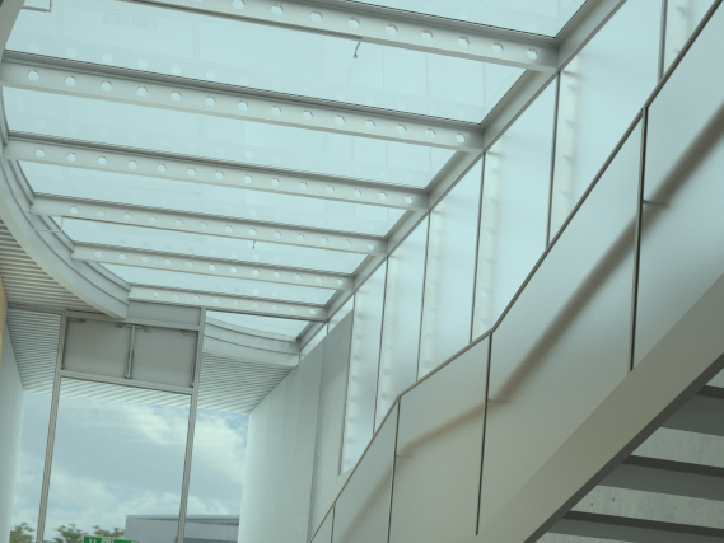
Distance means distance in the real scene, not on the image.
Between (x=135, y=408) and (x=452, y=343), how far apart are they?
22.5ft

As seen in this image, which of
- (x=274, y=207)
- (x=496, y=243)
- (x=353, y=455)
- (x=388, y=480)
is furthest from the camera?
(x=353, y=455)

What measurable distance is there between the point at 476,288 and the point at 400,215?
3097 millimetres

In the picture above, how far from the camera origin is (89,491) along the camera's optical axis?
15661 mm

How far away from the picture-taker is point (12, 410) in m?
15.8

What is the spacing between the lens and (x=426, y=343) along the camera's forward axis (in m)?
11.9

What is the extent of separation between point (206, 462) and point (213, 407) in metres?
0.85

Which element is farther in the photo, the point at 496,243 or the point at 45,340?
the point at 45,340

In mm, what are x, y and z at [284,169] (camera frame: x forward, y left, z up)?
(12265, 825, 1031)

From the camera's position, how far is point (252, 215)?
13.7m

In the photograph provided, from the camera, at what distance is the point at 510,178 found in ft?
33.5

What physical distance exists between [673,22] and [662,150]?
13.3 ft

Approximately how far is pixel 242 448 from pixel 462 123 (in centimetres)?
728

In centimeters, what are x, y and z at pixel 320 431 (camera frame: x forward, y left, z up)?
(1656, 65, -242)

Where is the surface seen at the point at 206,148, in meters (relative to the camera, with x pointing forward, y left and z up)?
(11.84, 1.59, 1.20)

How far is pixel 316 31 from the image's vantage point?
9055 millimetres

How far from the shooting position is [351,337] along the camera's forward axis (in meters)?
15.6

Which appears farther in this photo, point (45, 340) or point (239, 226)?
point (45, 340)

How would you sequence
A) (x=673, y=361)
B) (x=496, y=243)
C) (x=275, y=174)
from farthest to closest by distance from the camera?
(x=275, y=174) → (x=496, y=243) → (x=673, y=361)

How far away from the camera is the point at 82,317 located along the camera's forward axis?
1641 cm

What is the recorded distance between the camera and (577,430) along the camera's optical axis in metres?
4.05

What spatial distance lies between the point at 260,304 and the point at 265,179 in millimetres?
5161

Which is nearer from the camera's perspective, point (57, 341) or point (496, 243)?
point (496, 243)
